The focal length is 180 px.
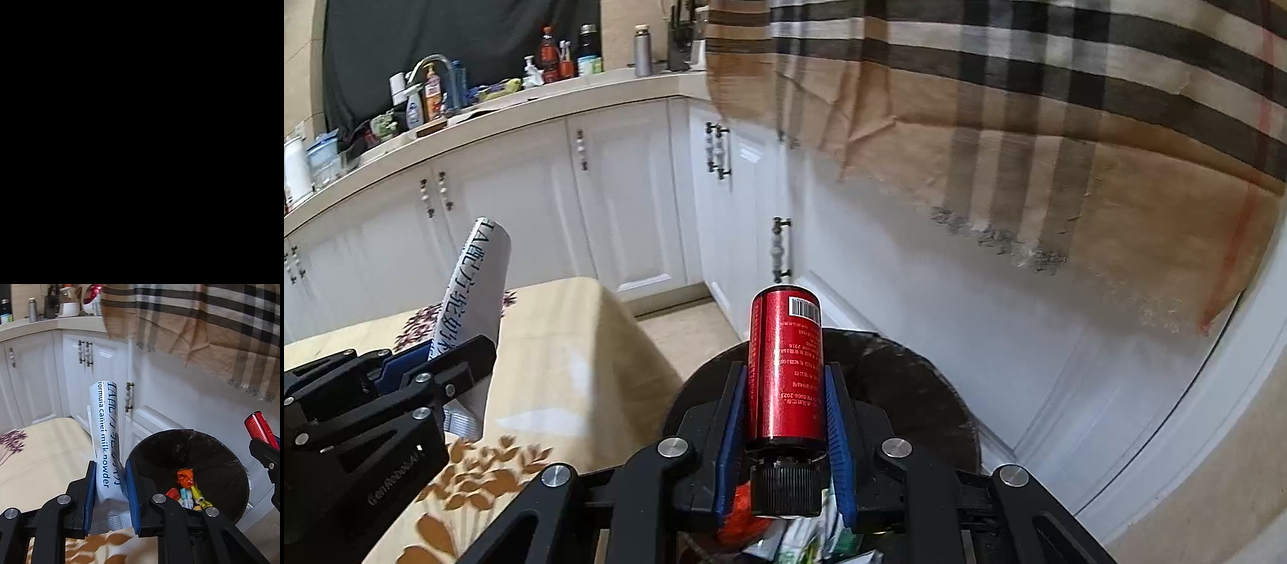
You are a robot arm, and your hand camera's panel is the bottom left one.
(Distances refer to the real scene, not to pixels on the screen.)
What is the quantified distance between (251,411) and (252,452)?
0.256m

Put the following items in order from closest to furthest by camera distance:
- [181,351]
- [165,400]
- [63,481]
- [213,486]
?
[63,481] < [181,351] < [213,486] < [165,400]

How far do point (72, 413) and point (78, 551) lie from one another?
114.5 centimetres

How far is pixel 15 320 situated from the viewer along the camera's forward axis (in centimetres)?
96.3

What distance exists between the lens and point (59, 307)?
0.913m

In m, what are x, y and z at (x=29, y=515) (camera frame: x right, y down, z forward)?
(-0.050, 0.044, 0.062)

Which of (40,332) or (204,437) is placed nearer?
(204,437)

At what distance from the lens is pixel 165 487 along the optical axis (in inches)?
16.37

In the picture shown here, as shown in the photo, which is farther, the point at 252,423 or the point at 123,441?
the point at 123,441

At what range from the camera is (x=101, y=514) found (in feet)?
0.296

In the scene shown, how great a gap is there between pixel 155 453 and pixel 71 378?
0.792 m

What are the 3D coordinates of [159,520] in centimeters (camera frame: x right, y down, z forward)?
(1.0, 4.3, 6.9)

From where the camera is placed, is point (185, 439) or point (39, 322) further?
point (39, 322)

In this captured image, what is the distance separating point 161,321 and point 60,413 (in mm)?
1019

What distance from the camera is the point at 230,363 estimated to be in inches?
11.80

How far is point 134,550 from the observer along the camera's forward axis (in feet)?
0.474

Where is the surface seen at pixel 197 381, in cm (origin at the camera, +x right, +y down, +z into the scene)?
(15.1, -10.6, 42.9)

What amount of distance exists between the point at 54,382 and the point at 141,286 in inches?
33.90

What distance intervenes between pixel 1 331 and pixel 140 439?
87.8 cm

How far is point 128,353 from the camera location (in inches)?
22.24

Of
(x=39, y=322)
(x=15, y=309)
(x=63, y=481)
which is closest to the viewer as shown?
(x=63, y=481)

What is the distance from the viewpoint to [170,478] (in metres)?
0.444

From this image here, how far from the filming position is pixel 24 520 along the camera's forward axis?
0.059 m
